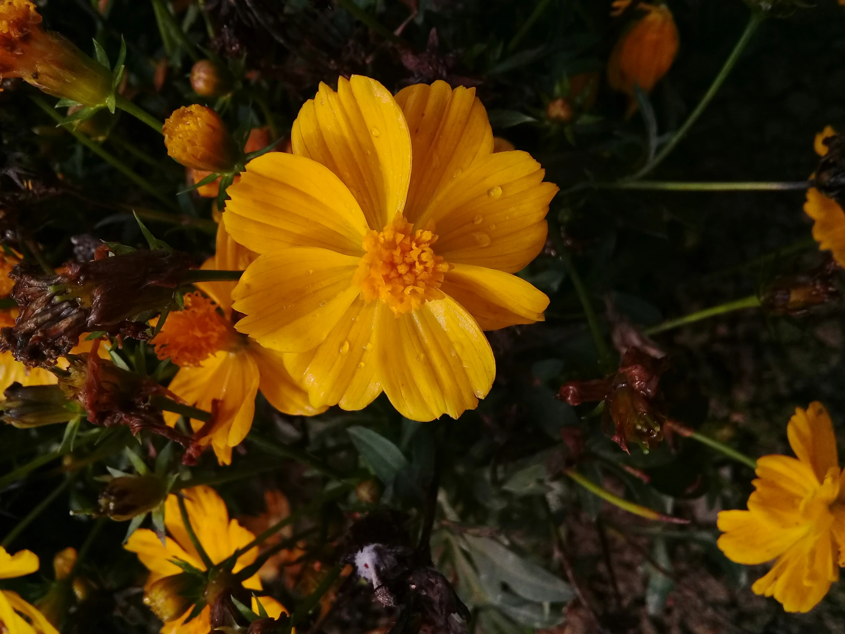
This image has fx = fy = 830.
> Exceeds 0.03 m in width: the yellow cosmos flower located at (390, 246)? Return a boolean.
true
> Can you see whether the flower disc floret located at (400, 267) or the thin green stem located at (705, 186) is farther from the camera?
thin green stem
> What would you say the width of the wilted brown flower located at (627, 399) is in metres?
0.014
